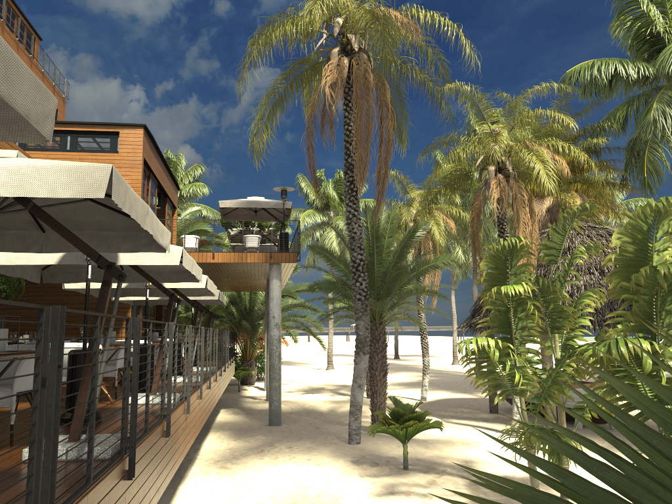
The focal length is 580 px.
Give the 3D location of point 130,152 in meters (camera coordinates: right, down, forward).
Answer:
(-6.09, -2.62, 17.27)

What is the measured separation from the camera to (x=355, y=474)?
1097 cm

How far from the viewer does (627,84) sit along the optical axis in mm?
22784

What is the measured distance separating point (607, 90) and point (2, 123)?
25.6 meters

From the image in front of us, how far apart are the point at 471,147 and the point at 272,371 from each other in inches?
344

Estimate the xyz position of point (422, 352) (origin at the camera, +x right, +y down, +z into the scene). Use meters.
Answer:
(3.62, 4.65, 24.20)

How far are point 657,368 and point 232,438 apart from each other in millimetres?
11766

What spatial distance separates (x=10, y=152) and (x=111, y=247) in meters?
1.62

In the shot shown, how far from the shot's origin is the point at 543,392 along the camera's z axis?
28.2 ft

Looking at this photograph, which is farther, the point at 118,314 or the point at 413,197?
the point at 413,197

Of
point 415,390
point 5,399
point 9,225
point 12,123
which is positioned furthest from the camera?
point 415,390

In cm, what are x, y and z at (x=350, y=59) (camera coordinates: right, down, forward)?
(39, -481, 1542)

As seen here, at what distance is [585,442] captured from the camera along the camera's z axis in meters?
0.88

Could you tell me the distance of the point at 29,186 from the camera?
341cm

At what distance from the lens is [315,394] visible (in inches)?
995

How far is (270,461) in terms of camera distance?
1210cm

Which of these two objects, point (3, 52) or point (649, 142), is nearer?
point (3, 52)

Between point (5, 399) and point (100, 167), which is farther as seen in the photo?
point (5, 399)

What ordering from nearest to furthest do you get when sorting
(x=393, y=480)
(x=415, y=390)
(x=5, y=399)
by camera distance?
1. (x=5, y=399)
2. (x=393, y=480)
3. (x=415, y=390)

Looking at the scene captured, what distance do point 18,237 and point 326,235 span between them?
44.6 m

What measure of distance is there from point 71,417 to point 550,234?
7464mm

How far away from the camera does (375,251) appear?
52.3ft

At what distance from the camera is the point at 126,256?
6.70m
